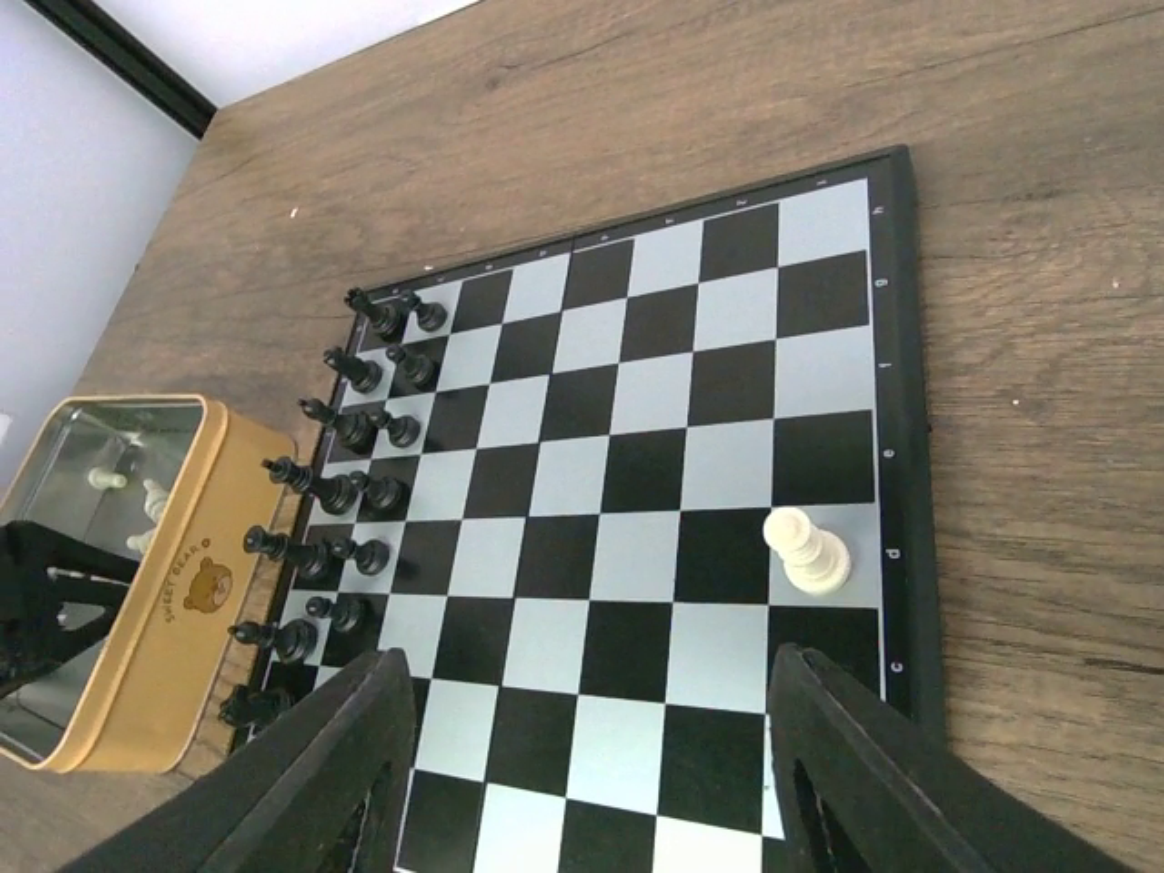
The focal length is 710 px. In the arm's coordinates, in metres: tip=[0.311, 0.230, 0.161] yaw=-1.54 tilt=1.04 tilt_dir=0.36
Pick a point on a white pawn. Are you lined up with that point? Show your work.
White pawn: pixel (813, 555)
Where the gripper would land if lowered vertically: (833, 769)
Error right in the image: about 0.013 m, after correcting for the viewing angle (in raw pixels, the point is left of the landing spot)
Error up in the image: about 0.050 m
Image right, in the arm's axes = (cos(yaw), sin(yaw)) = (cos(-1.54), sin(-1.54)) = (0.031, -1.000)
Image up, in the arm's axes = (-sin(yaw), cos(yaw)) = (1.000, 0.031)
Move = error right * image right + error up * image up = 0.013 * (0.031, -1.000) + 0.050 * (1.000, 0.031) = (0.050, -0.011) m
Target = tip + move = (0.311, 0.230) + (0.050, -0.011) = (0.361, 0.219) m
Distance to move = sqrt(0.050^2 + (-0.011)^2) = 0.051 m
Lined up (within 0.02 m)? 0.051 >= 0.02, so no
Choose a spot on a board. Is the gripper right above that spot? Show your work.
Board: pixel (681, 371)
Where the gripper would land if lowered vertically: (833, 769)
Error right in the image: about -0.029 m
Error up in the image: about 0.137 m
Image right, in the arm's axes = (cos(yaw), sin(yaw)) = (cos(-1.54), sin(-1.54)) = (0.031, -1.000)
Image up, in the arm's axes = (-sin(yaw), cos(yaw)) = (1.000, 0.031)
Move = error right * image right + error up * image up = -0.029 * (0.031, -1.000) + 0.137 * (1.000, 0.031) = (0.136, 0.033) m
Target = tip + move = (0.311, 0.230) + (0.136, 0.033) = (0.447, 0.263) m
Distance to move = sqrt(0.136^2 + 0.033^2) = 0.140 m
Lined up (within 0.02 m)? 0.140 >= 0.02, so no
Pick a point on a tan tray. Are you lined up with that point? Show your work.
Tan tray: pixel (119, 710)
Where the gripper would land if lowered vertically: (833, 769)
Error right in the image: about -0.296 m
Error up in the image: about 0.030 m
Image right, in the arm's axes = (cos(yaw), sin(yaw)) = (cos(-1.54), sin(-1.54)) = (0.031, -1.000)
Image up, in the arm's axes = (-sin(yaw), cos(yaw)) = (1.000, 0.031)
Move = error right * image right + error up * image up = -0.296 * (0.031, -1.000) + 0.030 * (1.000, 0.031) = (0.021, 0.297) m
Target = tip + move = (0.311, 0.230) + (0.021, 0.297) = (0.332, 0.527) m
Distance to move = sqrt(0.021^2 + 0.297^2) = 0.298 m
Lined up (within 0.02 m)? 0.298 >= 0.02, so no
